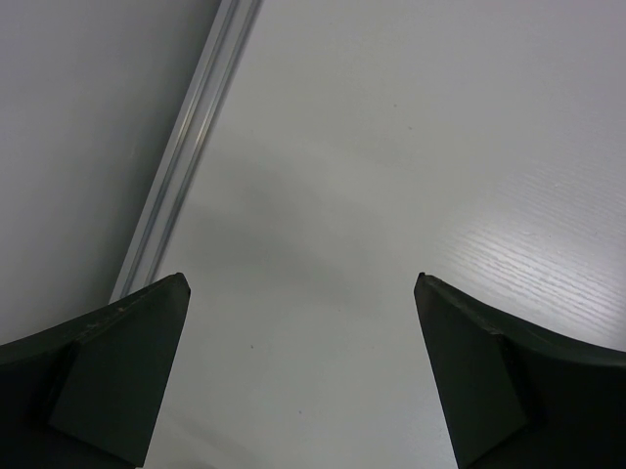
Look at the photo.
i need the depth for point (407, 365)
Report lengths in cm. Answer in JSON.

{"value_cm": 31}

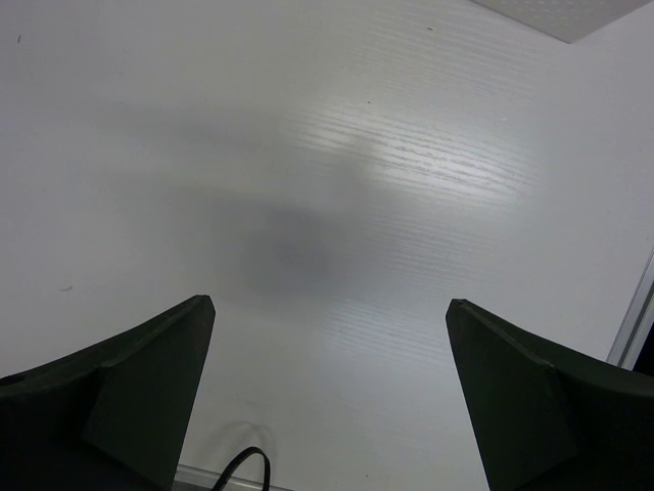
i need the depth for point (159, 50)
Report lengths in cm. Answer in JSON.

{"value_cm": 29}

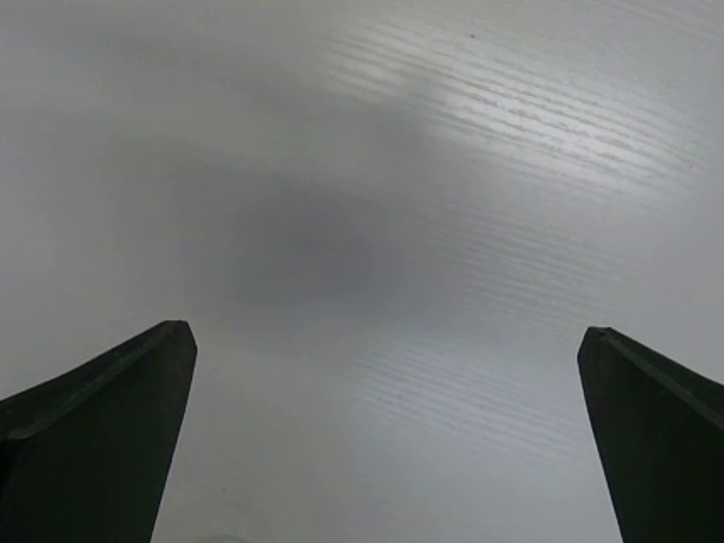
i need the depth for point (468, 430)
Report lengths in cm. Answer in JSON.

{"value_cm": 34}

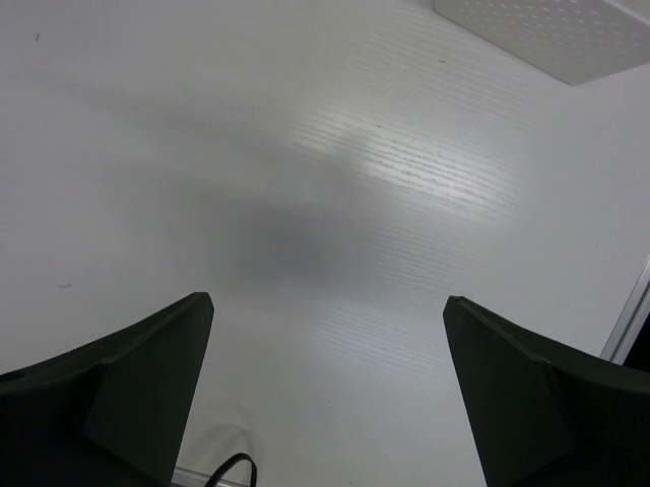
i need the depth for point (70, 397)
Report lengths in cm. Answer in JSON.

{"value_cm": 7}

